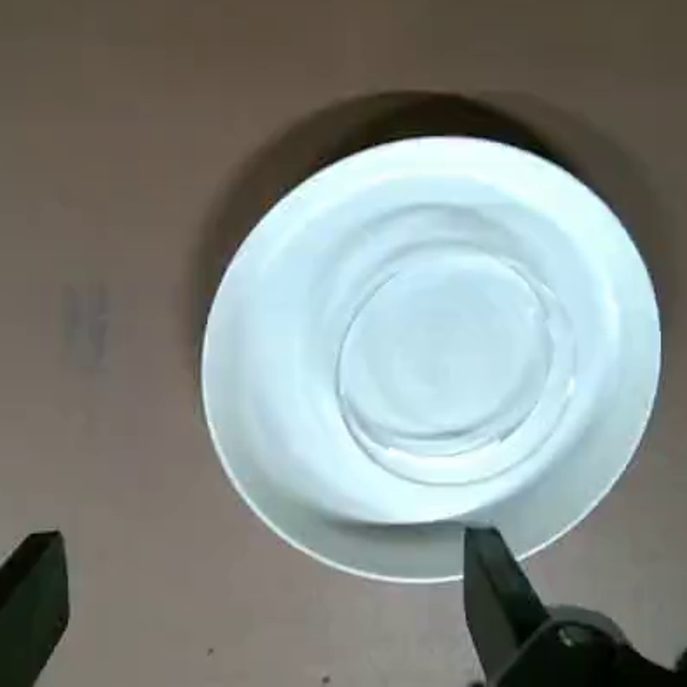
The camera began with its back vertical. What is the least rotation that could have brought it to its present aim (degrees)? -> 73
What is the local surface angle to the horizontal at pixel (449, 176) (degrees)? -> 27
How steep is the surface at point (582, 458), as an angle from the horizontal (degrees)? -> 46
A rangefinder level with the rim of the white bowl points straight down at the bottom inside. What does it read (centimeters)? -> 1.6
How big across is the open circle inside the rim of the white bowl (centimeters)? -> 17.4
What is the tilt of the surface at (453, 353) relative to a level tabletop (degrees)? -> 1
